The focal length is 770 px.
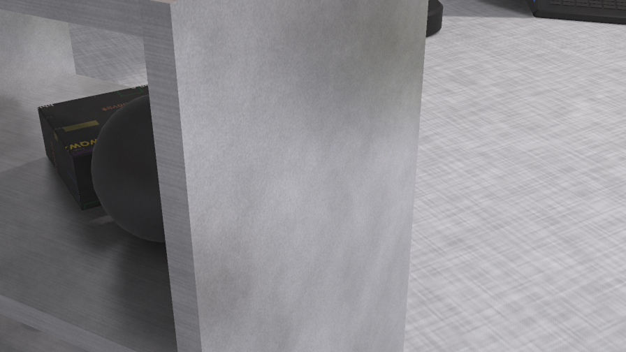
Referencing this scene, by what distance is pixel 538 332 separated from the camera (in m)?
0.519

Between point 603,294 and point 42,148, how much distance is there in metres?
0.392

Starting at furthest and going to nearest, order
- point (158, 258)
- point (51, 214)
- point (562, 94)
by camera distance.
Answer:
point (562, 94) > point (51, 214) > point (158, 258)

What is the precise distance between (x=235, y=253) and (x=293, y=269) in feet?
0.171

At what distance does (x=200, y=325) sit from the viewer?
0.864 feet

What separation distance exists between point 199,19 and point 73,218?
0.181 metres

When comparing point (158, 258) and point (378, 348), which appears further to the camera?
point (378, 348)

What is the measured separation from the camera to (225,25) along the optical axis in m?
0.235

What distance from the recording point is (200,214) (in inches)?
9.73

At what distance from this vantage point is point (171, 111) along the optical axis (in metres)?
0.226

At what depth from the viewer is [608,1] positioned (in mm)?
1156

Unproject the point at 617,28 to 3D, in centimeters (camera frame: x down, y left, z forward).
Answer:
(-20.5, -42.5, 108.1)

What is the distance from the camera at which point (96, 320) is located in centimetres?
30.4

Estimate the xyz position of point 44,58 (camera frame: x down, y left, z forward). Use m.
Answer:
(-0.077, 0.176, 0.507)

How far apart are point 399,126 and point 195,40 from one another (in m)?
0.188

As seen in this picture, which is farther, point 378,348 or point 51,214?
point 378,348

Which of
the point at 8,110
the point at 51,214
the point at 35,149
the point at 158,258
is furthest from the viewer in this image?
the point at 8,110

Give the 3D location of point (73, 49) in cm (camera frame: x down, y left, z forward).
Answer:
(-16.5, 31.2, 101.1)

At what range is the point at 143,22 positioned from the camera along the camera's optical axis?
216mm

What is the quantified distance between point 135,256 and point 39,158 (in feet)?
0.388

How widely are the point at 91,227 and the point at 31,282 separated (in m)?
0.045

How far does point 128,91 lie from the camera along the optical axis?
1.413 ft

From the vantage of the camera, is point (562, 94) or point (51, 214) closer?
point (51, 214)
